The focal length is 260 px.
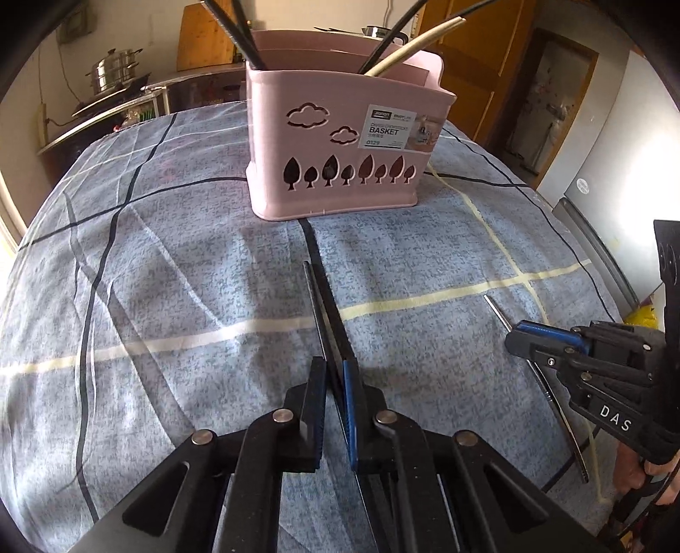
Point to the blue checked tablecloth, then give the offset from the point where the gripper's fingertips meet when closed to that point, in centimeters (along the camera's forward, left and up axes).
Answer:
(169, 277), offset (1.1, 10.6, 4.8)

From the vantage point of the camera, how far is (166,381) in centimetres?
10.9

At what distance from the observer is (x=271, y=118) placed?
0.12 meters

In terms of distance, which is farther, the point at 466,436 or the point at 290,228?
the point at 290,228

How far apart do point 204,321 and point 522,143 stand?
394.8 centimetres

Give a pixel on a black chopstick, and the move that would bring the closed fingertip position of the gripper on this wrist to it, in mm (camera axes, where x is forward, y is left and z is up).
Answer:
(316,297), offset (20, 11, 35)

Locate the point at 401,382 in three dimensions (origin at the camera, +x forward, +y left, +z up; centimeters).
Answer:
(12.9, -3.4, -4.4)

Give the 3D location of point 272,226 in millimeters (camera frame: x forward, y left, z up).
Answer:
(177, 46, 51)

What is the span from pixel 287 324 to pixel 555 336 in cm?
16.5

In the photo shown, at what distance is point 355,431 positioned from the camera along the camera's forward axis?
7.6 cm

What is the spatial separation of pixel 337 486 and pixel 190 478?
2.82 inches

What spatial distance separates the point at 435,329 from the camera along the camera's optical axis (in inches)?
5.92

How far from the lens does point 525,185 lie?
1.040 feet

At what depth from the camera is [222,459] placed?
6.5 cm

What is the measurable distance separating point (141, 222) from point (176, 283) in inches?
3.36

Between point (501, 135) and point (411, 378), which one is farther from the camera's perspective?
point (501, 135)

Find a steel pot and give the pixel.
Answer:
[113,74]

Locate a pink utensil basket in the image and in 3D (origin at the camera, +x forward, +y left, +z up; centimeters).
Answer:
(340, 157), at (16.4, -0.2, 9.8)

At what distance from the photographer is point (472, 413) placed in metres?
0.12

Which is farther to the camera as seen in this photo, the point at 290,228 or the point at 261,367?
the point at 290,228

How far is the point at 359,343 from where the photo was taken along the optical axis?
13.8 cm
